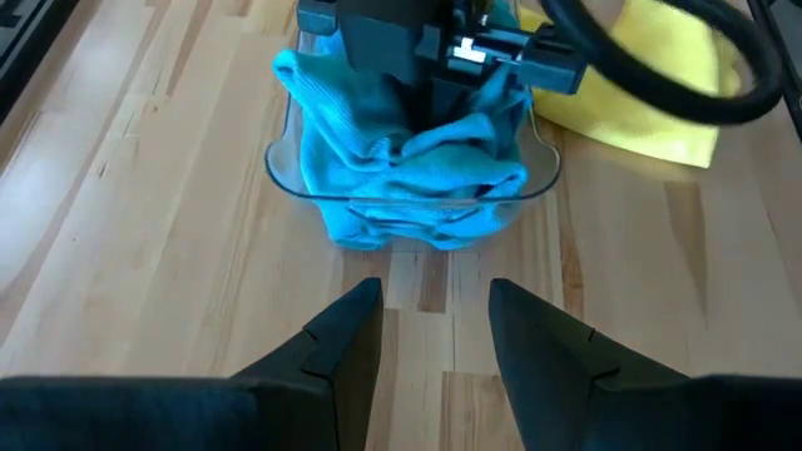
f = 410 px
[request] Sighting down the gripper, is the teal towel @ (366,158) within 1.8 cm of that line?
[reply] No.
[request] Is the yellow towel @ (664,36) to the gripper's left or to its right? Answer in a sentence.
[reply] Compared with the jaws, the yellow towel @ (664,36) is off to the right.
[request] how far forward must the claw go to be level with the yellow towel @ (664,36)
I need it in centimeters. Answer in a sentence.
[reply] The fingertips would draw level with the yellow towel @ (664,36) after a forward move of 30.0 cm.
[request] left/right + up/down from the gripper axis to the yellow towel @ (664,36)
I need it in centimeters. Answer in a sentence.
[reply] In the gripper's own frame, pointing the fingers straight at the yellow towel @ (664,36) calls for a shift of 22.2 cm right and 9.5 cm up.
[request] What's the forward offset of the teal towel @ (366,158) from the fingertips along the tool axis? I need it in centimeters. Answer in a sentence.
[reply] In the gripper's forward direction, the gap from the tips to the teal towel @ (366,158) measures 15.0 cm.
